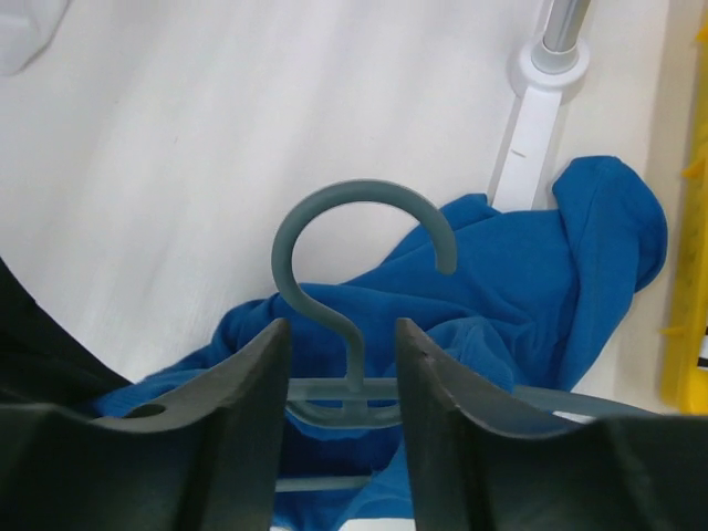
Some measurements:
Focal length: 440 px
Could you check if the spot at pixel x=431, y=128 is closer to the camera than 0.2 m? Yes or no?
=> No.
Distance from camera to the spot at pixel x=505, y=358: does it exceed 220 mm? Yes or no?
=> Yes.
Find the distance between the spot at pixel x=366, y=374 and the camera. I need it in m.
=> 0.293 m.
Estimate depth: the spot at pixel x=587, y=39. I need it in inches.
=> 14.8 in.
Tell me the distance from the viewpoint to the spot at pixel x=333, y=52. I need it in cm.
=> 41.2 cm.
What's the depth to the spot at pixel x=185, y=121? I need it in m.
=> 0.418 m.
